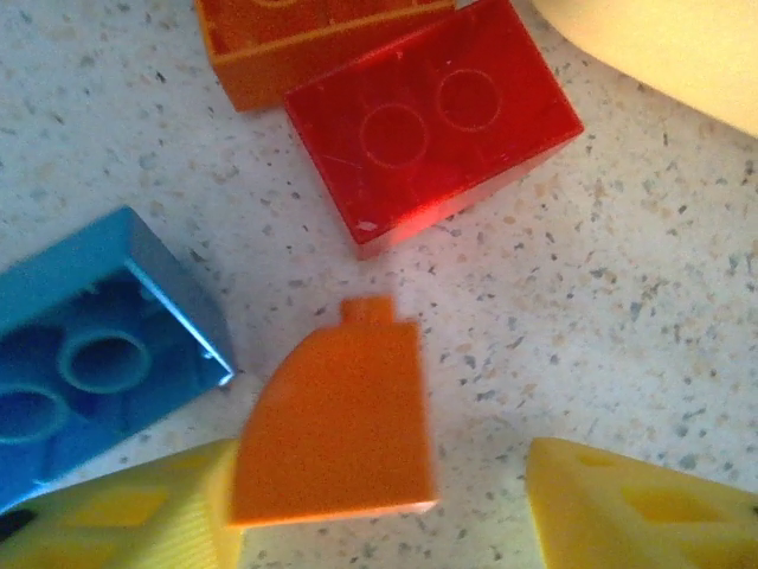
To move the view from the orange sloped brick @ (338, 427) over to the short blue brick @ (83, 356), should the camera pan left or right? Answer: left
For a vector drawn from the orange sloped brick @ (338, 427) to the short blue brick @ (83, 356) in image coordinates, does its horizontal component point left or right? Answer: left
